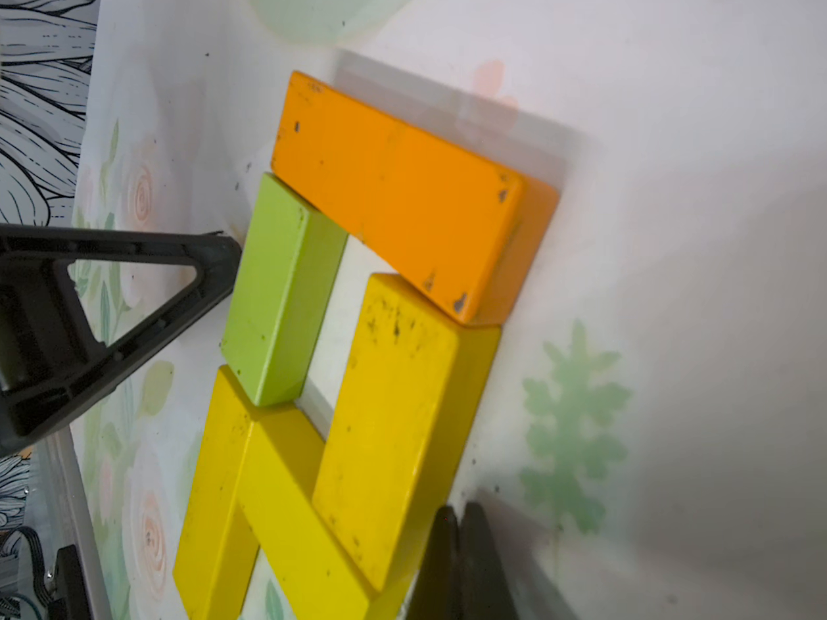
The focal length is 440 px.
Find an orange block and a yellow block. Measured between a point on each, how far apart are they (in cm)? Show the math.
Orange block: pixel (445, 213), depth: about 8.8 cm
Yellow block: pixel (419, 363), depth: about 9.2 cm
Difference across the image: about 2.9 cm
Depth difference = 9.2 - 8.8 = 0.4 cm
Distance = sqrt(difference across the image^2 + depth difference^2) = sqrt(2.9^2 + 0.4^2) = 2.9 cm
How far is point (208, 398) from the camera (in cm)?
19.1
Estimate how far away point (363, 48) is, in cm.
12.6
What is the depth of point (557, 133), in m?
0.087
